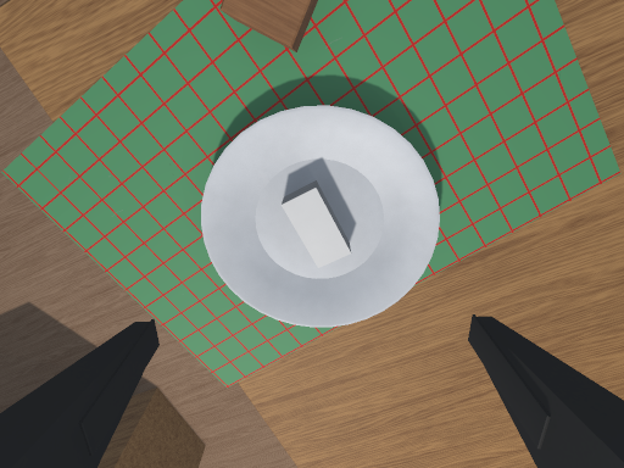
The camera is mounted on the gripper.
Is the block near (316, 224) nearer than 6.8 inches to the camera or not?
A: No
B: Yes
A
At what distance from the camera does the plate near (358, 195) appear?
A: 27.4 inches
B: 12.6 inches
B
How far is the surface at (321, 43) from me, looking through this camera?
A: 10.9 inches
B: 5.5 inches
A
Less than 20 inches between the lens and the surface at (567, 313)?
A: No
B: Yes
B
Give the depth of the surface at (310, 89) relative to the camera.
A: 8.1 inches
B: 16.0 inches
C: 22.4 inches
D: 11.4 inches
D
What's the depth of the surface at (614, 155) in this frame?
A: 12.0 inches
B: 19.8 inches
A
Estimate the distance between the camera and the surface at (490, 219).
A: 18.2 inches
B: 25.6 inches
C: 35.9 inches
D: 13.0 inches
D
